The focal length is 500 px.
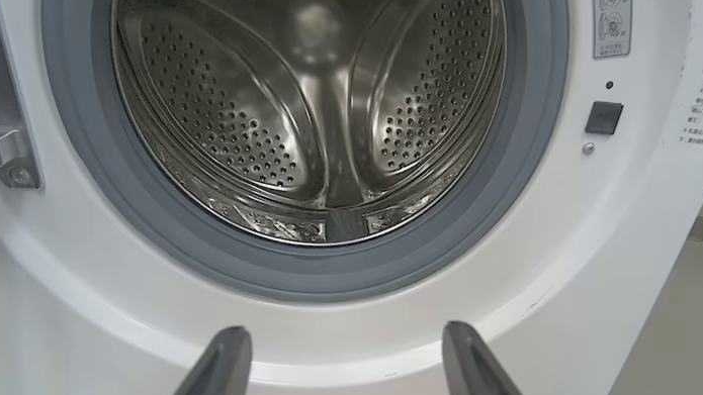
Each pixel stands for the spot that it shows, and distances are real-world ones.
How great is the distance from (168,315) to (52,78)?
7.23 inches

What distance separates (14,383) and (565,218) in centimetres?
45.0

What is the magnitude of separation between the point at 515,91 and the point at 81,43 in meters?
0.267

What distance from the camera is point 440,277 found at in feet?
1.255

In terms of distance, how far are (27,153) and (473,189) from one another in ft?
0.969

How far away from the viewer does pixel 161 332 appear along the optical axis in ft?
1.249

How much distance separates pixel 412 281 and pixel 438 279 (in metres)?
0.022

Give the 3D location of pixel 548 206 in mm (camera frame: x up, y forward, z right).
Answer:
(-8, 359, 146)

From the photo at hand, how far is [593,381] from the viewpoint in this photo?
1.380 feet

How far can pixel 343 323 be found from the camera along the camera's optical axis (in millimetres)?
394

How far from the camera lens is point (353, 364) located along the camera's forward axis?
1.335ft

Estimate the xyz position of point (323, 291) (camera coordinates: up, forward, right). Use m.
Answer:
(-0.074, 0.376, -0.021)

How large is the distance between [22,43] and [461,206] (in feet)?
0.967

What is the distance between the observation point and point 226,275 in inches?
14.37

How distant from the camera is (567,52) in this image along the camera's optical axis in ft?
1.039

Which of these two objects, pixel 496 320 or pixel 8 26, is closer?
pixel 8 26

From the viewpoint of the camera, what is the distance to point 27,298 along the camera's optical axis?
1.128 ft

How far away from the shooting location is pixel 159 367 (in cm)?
37.8

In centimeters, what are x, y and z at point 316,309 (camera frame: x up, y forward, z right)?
(-9.1, 38.7, -2.7)
